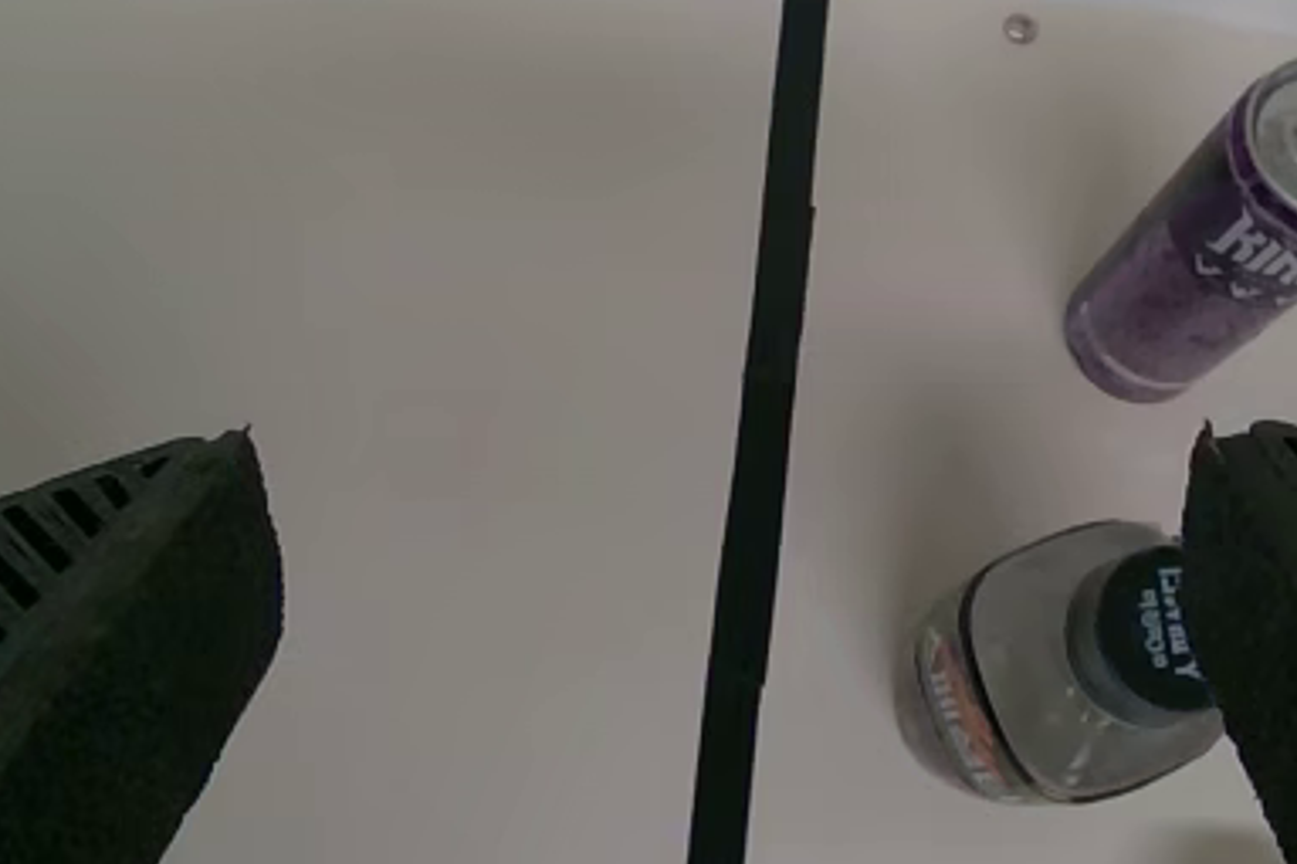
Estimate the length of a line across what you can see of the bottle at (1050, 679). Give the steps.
True span ~ 6.5 cm
Edges: (1019, 550), (1081, 804)
Span in pixels = sqrt((1081 - 1019)**2 + (804 - 550)**2) = 261 px
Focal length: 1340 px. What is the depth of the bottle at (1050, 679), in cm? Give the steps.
Distance = focal length * true span / span in pixels = 1340 * 6.5 / 261 = 33.4 cm
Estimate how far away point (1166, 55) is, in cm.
55.1
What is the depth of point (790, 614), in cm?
45.3
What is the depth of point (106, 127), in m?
0.472
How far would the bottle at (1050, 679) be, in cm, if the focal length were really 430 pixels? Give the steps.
Distance = focal length * true span / span in pixels = 430 * 6.5 / 261 = 10.7 cm
